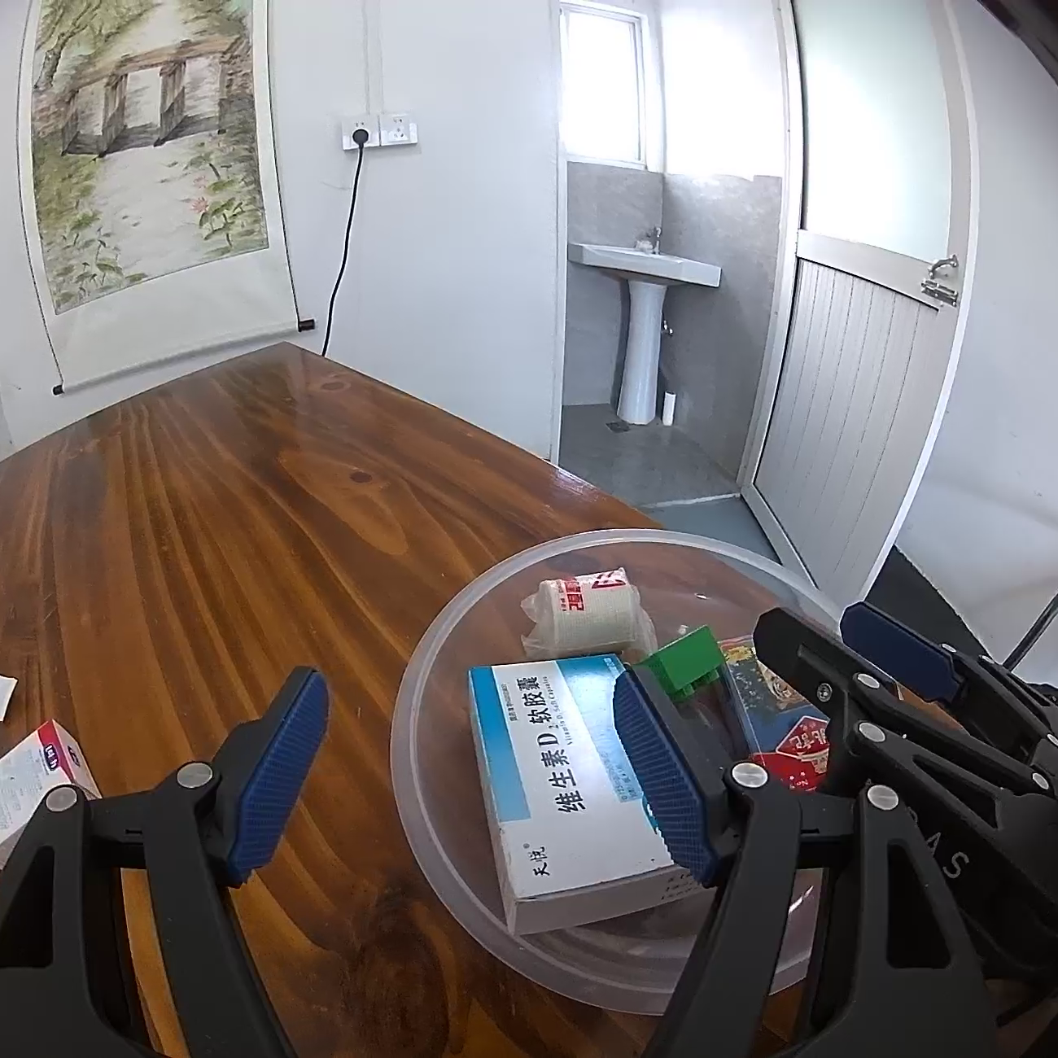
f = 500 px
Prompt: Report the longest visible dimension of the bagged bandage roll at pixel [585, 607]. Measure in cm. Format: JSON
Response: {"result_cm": 5.3}

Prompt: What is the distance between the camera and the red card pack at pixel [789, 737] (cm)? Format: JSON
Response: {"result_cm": 16.4}

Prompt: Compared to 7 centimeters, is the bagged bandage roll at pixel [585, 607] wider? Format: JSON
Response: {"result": false}

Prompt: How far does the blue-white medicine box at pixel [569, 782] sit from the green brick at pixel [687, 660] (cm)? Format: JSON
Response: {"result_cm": 8.2}

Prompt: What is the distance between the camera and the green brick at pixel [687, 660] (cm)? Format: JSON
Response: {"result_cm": 18.9}

